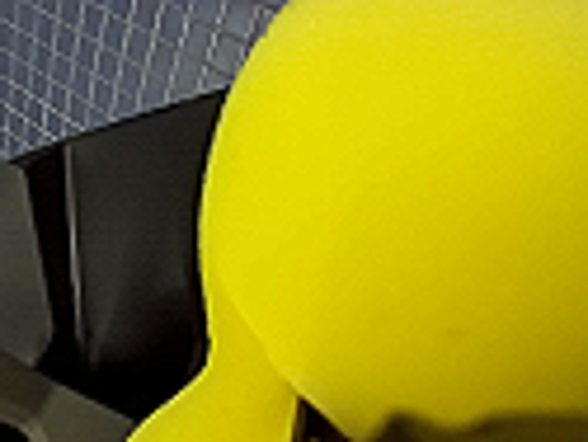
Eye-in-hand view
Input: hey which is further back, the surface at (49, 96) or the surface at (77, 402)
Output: surface at (49, 96)
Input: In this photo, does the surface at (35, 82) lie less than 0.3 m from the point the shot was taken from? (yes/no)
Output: no
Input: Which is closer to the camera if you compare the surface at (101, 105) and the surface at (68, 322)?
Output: surface at (68, 322)
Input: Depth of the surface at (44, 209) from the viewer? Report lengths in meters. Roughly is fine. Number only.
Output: 0.41
